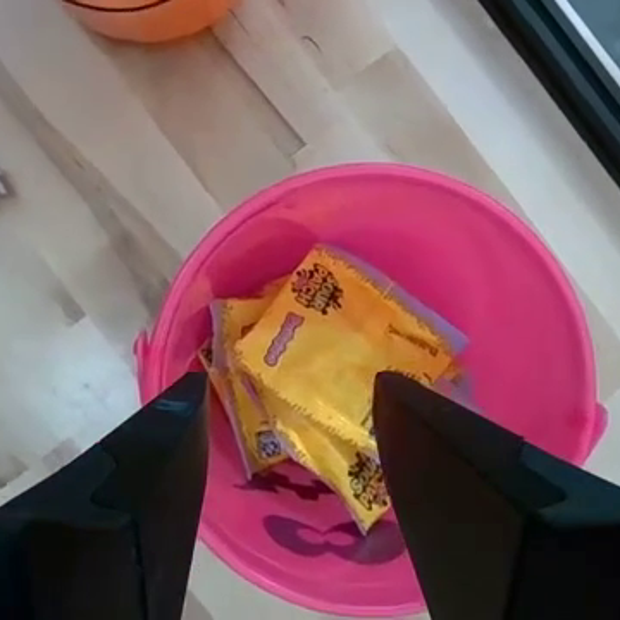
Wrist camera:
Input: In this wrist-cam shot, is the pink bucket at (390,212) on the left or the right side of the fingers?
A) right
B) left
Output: A)
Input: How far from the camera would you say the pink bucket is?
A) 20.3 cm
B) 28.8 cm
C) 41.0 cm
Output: A)
